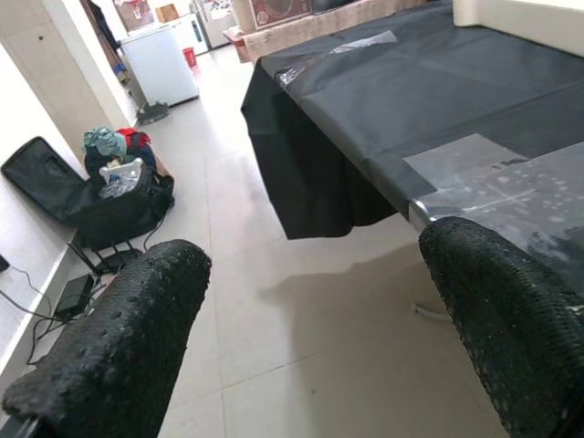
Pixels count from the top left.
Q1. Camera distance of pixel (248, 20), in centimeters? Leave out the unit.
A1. 111.8

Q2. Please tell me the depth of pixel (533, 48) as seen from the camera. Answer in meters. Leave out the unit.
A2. 0.373

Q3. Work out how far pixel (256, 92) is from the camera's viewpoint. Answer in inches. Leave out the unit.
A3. 27.3

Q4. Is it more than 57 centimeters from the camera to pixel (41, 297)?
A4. yes

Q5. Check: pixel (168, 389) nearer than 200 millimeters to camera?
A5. yes

